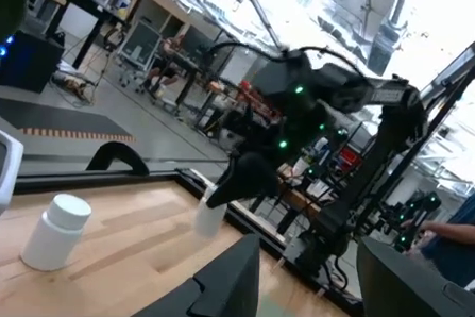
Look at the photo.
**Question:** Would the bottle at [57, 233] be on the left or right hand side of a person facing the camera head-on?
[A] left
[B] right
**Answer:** B

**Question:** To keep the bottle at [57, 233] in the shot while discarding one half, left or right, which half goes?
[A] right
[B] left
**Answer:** A

